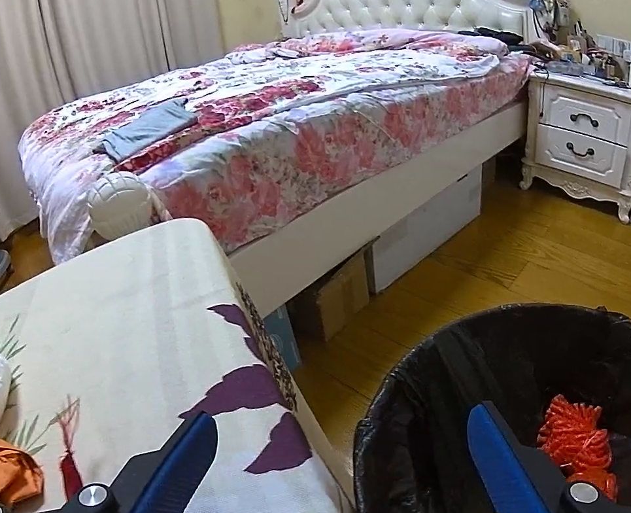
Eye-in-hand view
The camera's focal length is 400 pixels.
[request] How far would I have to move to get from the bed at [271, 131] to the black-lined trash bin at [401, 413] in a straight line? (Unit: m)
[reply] 0.569 m
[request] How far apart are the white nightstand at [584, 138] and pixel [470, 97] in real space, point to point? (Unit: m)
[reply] 0.638 m
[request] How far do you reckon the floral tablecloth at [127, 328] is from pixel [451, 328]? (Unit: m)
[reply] 0.227 m
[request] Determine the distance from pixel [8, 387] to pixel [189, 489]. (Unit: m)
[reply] 0.187 m
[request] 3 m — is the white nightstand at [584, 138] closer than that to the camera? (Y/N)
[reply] Y
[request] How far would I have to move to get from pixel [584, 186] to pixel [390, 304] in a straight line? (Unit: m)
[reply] 1.078 m
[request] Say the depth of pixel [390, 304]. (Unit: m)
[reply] 1.155 m
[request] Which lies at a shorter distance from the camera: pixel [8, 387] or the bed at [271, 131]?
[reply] pixel [8, 387]
